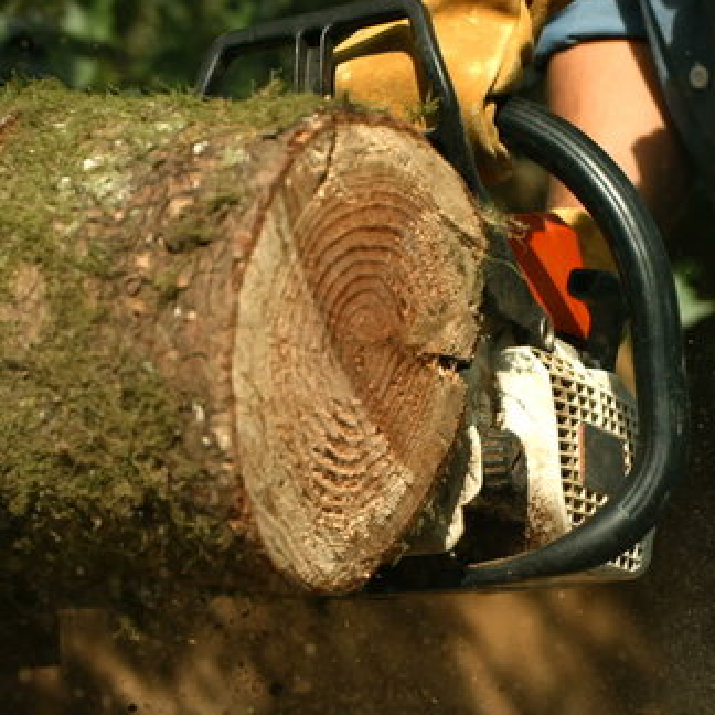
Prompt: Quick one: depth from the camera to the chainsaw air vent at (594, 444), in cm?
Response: 130.1

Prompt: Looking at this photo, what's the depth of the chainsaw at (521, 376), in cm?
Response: 127.1

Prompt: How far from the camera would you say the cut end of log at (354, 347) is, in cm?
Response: 114.7

